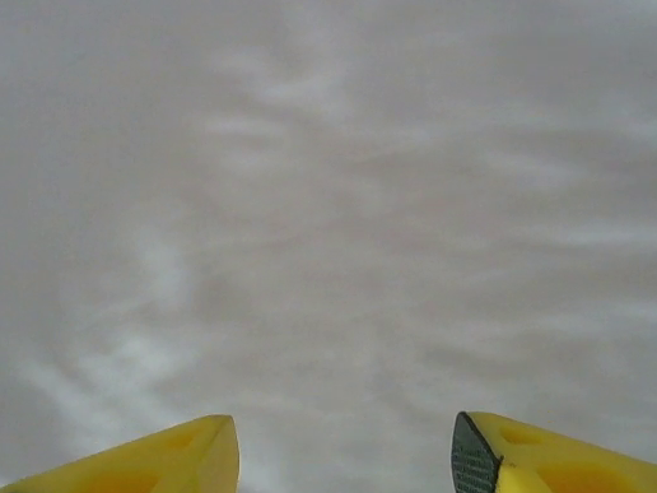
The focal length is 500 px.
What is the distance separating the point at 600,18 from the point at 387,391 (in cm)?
14.1

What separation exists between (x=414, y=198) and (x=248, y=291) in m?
0.079

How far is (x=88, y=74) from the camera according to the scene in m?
0.248

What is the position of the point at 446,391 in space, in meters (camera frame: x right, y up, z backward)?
(0.041, -0.051, -0.173)

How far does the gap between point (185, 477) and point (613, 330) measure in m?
0.135

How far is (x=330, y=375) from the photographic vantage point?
19.3 centimetres

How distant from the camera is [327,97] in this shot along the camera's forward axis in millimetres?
191

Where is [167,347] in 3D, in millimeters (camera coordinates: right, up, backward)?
(-73, -46, -228)

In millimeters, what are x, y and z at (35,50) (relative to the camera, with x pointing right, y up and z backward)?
(-155, 103, -265)

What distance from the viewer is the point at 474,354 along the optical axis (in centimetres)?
16.9

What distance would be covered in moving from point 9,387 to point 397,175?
24.9cm

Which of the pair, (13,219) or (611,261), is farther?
(13,219)

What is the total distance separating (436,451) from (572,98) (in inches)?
4.98

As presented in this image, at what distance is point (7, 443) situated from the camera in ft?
0.923

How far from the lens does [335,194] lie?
0.625 ft

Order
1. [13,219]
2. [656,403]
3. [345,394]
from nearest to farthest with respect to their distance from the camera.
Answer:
[656,403], [345,394], [13,219]

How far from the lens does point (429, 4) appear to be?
173 mm

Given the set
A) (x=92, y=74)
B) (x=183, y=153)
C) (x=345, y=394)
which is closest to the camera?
(x=345, y=394)

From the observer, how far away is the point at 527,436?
0.078m

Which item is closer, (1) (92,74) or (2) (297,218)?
(2) (297,218)

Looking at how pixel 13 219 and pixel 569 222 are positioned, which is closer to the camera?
pixel 569 222

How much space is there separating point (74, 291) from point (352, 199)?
0.520 feet

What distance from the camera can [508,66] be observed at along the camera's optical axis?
16.2 centimetres
